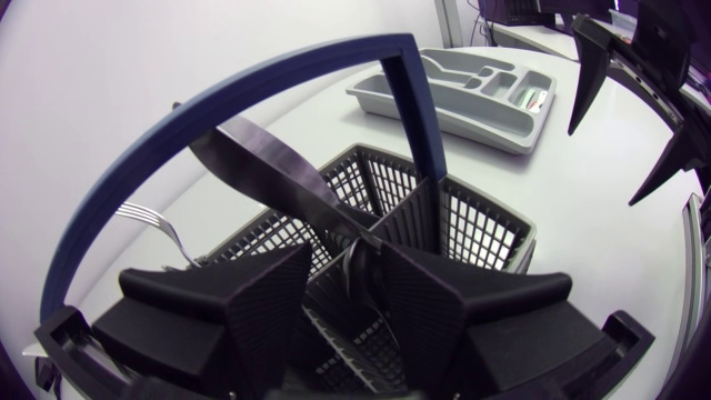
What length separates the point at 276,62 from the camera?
6.7 centimetres

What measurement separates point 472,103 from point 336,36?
1.686 feet

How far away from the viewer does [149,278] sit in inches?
1.50

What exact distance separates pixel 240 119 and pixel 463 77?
48.4 centimetres

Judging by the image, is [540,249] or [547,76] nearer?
[540,249]

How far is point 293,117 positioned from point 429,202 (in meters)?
0.521

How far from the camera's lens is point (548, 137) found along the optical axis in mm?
289

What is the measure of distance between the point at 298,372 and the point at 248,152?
0.523ft

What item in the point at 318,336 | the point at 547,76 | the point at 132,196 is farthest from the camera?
the point at 132,196

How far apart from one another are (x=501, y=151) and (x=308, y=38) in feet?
1.933

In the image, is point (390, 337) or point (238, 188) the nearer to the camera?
point (238, 188)

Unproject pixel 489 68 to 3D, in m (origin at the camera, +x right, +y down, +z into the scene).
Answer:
(0.289, -0.226, 0.408)

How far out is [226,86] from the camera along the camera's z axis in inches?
2.43

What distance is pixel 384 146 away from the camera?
397mm

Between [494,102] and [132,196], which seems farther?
[132,196]

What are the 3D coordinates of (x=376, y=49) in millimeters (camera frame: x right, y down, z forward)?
(12, -49, 85)

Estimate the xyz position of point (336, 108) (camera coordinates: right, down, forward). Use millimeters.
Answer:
(-21, -169, 567)

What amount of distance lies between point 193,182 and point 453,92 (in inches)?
23.85

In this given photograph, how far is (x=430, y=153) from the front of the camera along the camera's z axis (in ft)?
0.428

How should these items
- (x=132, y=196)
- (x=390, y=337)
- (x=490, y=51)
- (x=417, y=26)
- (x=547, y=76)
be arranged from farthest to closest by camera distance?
(x=417, y=26) → (x=490, y=51) → (x=132, y=196) → (x=547, y=76) → (x=390, y=337)

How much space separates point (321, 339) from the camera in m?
0.155

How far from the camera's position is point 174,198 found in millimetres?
522

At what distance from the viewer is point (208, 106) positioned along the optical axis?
6.0 cm
